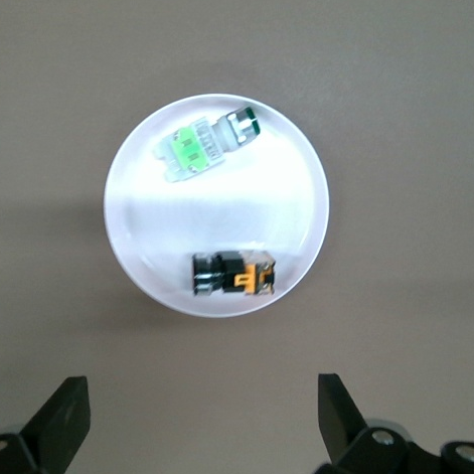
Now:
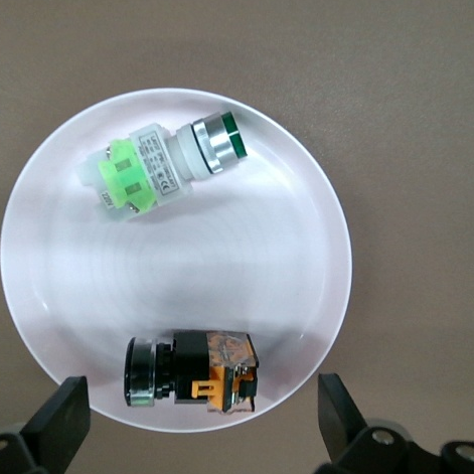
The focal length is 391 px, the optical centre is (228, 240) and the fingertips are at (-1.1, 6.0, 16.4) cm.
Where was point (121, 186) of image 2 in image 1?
[185, 156]
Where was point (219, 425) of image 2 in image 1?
[250, 308]
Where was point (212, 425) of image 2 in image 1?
[246, 309]
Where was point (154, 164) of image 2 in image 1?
[206, 141]
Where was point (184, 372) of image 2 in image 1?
[230, 269]
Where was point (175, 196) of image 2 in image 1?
[219, 161]
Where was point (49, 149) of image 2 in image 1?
[134, 136]
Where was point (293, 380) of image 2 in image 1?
[295, 276]
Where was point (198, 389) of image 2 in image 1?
[239, 280]
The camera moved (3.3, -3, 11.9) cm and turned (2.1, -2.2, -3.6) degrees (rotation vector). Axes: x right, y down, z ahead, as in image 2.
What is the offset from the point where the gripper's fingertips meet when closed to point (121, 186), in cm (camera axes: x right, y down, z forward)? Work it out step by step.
Same point in image 1: (185, 156)
Lens distortion: small
With the camera's turn undone = (185, 156) rotated by (-2.1, 2.2, 3.6) degrees = (205, 169)
Shift in x = 205 - 121 = 84 px
Pixels from centre = 205 - 228 = -23 px
Depth = (focal length × move right - pixels from centre × move ahead) / shift = (391 × 3.3 - (-23) × 11.9) / 84 = (1290.3 - (-273.7)) / 84 = 1564 / 84 = 18.6 cm
Right of the camera = (x - centre x) × depth / focal length = (121 - 228) × 18.6 / 391 = -5.1 cm
Down from the camera = (y - centre y) × depth / focal length = (186 - 240) × 18.6 / 391 = -2.6 cm
Offset = (right, down, depth) - fingertips = (-5.1, -2.6, 18.6) - (-1.1, 6.0, 16.4) = (-4.0, -8.6, 2.2) cm
Between the fingers? no
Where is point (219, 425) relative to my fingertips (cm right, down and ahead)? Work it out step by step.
Same point in image 1: (250, 308)
Lens distortion: small
With the camera's turn undone = (250, 308) rotated by (-2.1, 2.2, 3.6) degrees = (260, 325)
Shift in y = 325 - 425 = -100 px
Pixels from centre = 325 - 240 = 85 px
Depth = (focal length × move down - pixels from centre × move ahead) / shift = (391 × (-3) - 85 × 11.9) / (-100) = (-1173 - 1011.5) / (-100) = -2184.5 / (-100) = 21.8 cm
Right of the camera = (x - centre x) × depth / focal length = (219 - 228) × 21.8 / 391 = -0.5 cm
Down from the camera = (y - centre y) × depth / focal length = (425 - 240) × 21.8 / 391 = 10.3 cm
Offset = (right, down, depth) - fingertips = (-0.5, 10.3, 21.8) - (-1.1, 6.0, 16.4) = (0.6, 4.3, 5.4) cm
Between the fingers? no
